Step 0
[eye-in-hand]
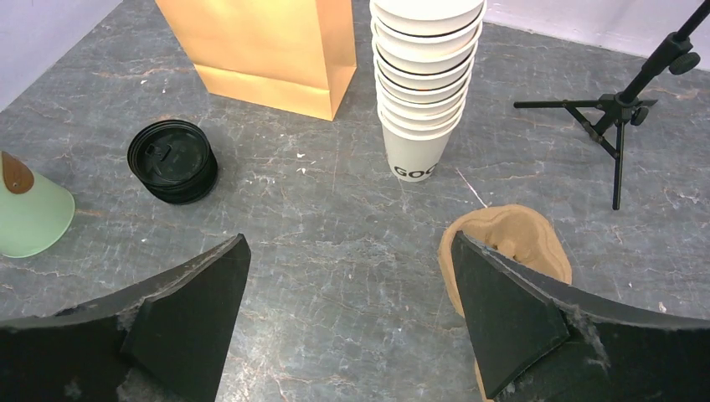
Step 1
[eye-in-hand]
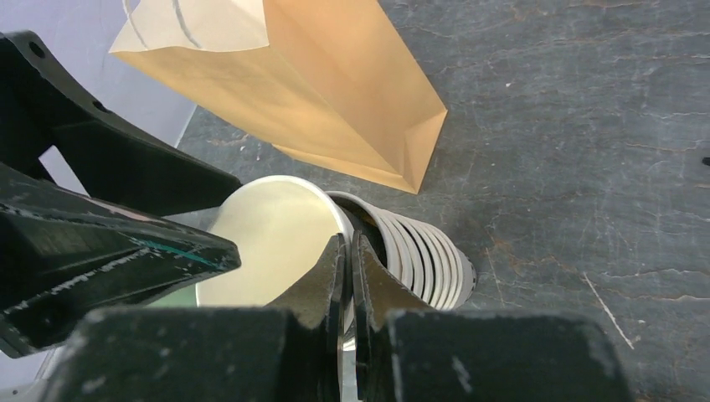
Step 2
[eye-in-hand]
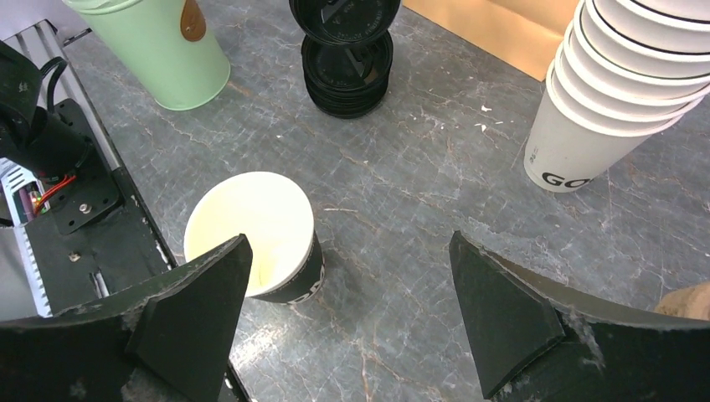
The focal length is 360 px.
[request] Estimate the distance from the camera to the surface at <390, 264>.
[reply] About 329 millimetres
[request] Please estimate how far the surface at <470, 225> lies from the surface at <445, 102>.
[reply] About 147 millimetres
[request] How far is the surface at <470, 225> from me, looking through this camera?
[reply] About 335 millimetres
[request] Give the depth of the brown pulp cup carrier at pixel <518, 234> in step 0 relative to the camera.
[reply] About 358 millimetres
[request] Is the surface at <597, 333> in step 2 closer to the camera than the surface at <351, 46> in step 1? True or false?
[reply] True
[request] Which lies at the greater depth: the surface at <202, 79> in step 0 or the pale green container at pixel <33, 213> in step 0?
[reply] The surface at <202, 79> in step 0
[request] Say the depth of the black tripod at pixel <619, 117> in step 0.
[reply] About 416 millimetres
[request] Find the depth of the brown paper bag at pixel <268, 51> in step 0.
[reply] About 443 millimetres
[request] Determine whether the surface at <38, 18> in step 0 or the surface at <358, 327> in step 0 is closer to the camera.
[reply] The surface at <358, 327> in step 0
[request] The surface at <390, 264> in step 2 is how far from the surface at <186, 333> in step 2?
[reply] About 250 millimetres
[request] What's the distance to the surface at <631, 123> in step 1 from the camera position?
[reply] About 344 millimetres
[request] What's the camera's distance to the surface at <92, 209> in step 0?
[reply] About 485 millimetres
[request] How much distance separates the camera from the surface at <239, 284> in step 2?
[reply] About 135 millimetres
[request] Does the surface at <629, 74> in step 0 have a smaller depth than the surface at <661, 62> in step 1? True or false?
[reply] False
